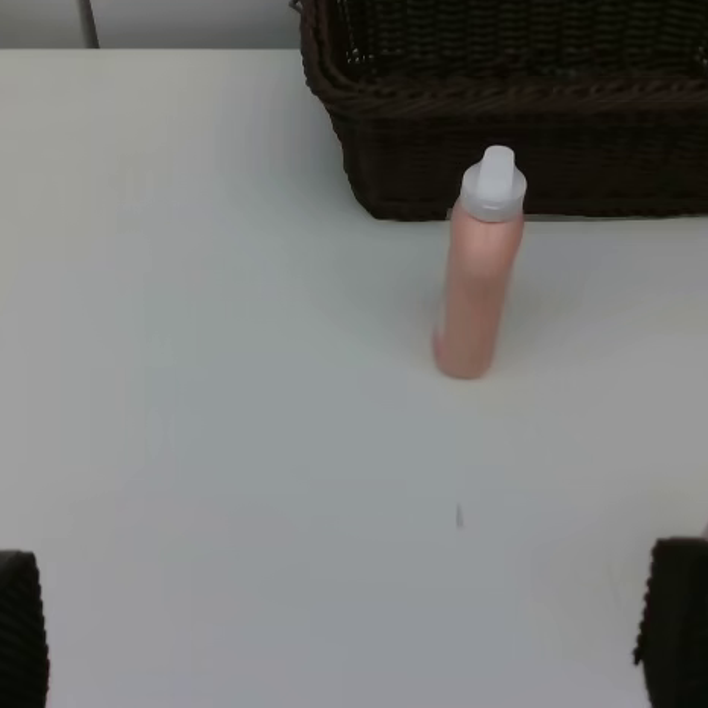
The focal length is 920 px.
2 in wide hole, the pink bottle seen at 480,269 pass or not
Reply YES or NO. YES.
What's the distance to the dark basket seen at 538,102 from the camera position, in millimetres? About 459 mm.
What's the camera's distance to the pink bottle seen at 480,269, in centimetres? About 40.8 cm.
